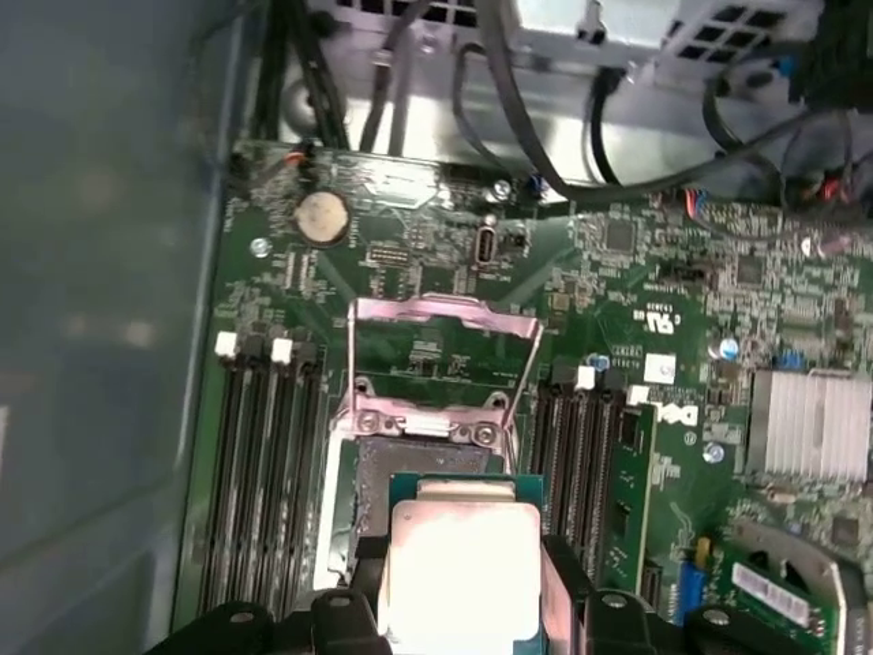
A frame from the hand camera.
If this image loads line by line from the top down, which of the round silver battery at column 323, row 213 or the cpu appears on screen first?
the round silver battery

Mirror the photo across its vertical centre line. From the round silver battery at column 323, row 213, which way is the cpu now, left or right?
left

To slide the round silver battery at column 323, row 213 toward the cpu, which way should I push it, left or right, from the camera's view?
right

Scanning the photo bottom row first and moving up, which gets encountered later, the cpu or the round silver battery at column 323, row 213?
the round silver battery

